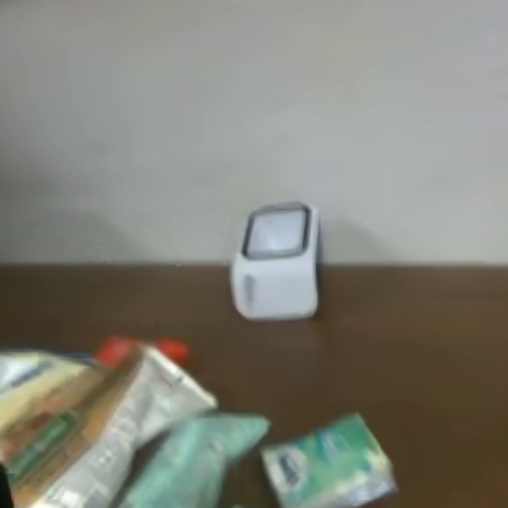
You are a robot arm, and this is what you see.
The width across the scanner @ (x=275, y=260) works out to 9.1cm.
